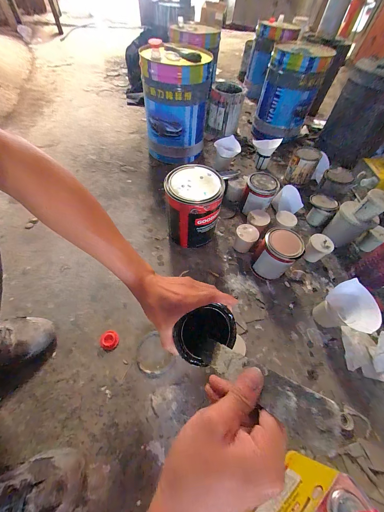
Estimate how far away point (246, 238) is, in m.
0.64
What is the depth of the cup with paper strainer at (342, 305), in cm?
53.2
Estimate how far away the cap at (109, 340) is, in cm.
51.0
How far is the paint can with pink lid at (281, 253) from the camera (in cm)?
59.3
